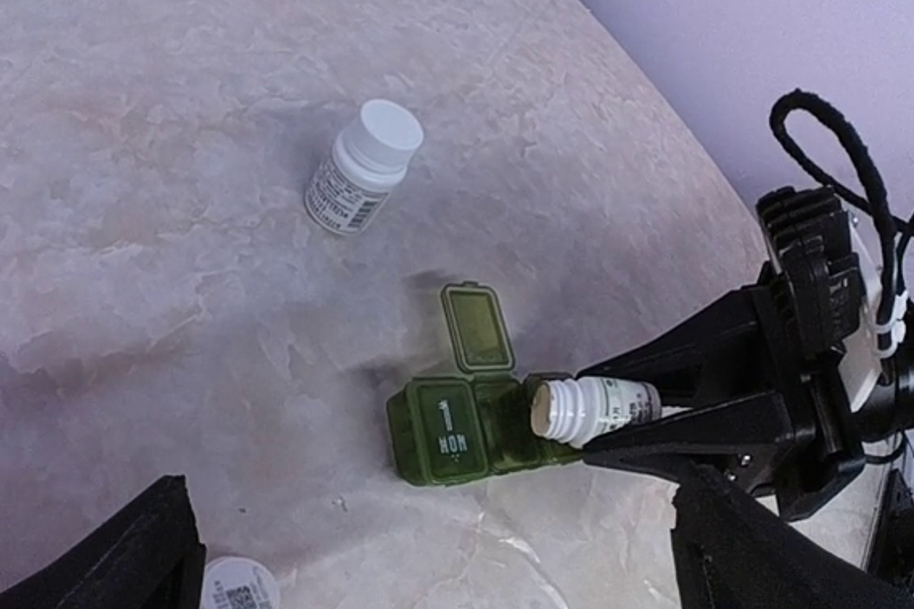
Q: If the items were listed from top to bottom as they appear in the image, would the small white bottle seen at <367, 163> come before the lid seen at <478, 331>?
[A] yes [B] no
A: [A]
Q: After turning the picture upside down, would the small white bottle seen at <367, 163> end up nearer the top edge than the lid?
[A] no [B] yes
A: [A]
